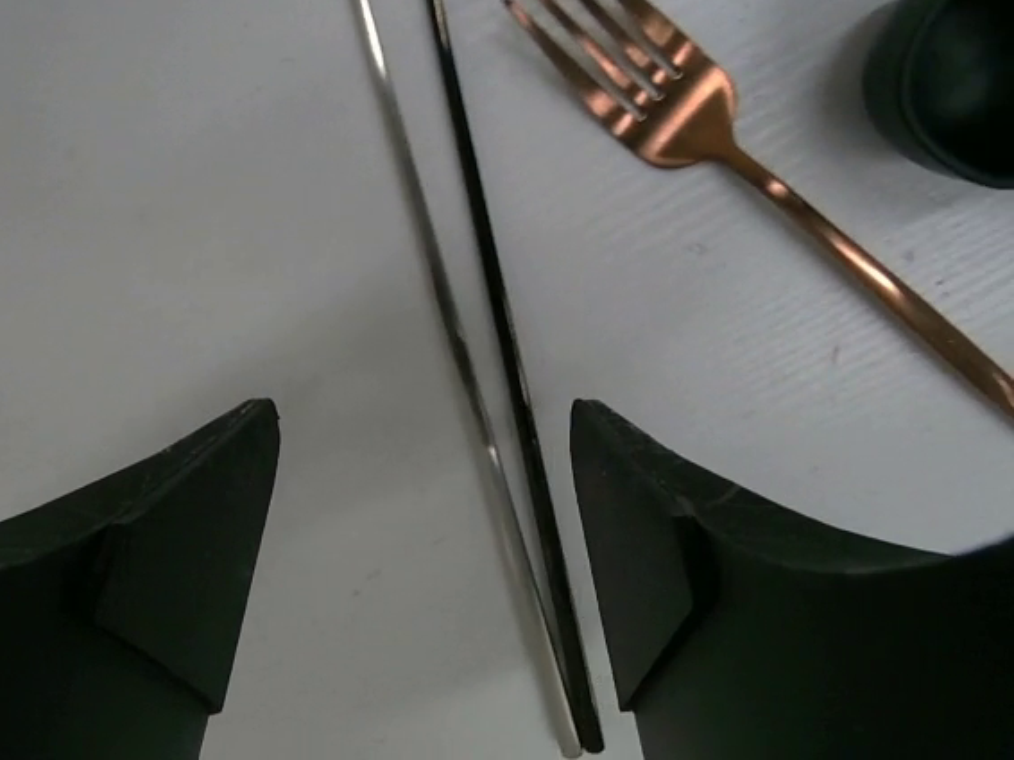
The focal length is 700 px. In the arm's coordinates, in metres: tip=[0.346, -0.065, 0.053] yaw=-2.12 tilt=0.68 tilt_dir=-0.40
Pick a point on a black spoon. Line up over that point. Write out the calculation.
Black spoon: at (952, 61)
Spot straight below the gripper: (442, 367)
Error right in the picture ≈ 0.108 m
Error up in the picture ≈ 0.072 m
Picture right, in the arm's axes = (cos(yaw), sin(yaw)) = (cos(-2.12), sin(-2.12)) = (-0.522, -0.853)
Picture up, in the arm's axes = (-sin(yaw), cos(yaw)) = (0.853, -0.522)
Move = error right × picture right + error up × picture up = 0.108 × (-0.522, -0.853) + 0.072 × (0.853, -0.522) = (0.005, -0.130) m
Target = tip + move = (0.346, -0.065) + (0.005, -0.130) = (0.351, -0.195) m
Distance to move = √(0.005² + (-0.130)²) = 0.130 m
Lined up before the move (within 0.02 m)? 0.130 ≥ 0.02, so no
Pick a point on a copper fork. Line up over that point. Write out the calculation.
Copper fork: at (665, 88)
Spot straight below the gripper: (442, 367)
Error right in the picture ≈ 0.054 m
Error up in the picture ≈ 0.069 m
Picture right, in the arm's axes = (cos(yaw), sin(yaw)) = (cos(-2.12), sin(-2.12)) = (-0.522, -0.853)
Picture up, in the arm's axes = (-sin(yaw), cos(yaw)) = (0.853, -0.522)
Move = error right × picture right + error up × picture up = 0.054 × (-0.522, -0.853) + 0.069 × (0.853, -0.522) = (0.031, -0.082) m
Target = tip + move = (0.346, -0.065) + (0.031, -0.082) = (0.377, -0.147) m
Distance to move = √(0.031² + (-0.082)²) = 0.088 m
Lined up before the move (within 0.02 m)? 0.088 ≥ 0.02, so no
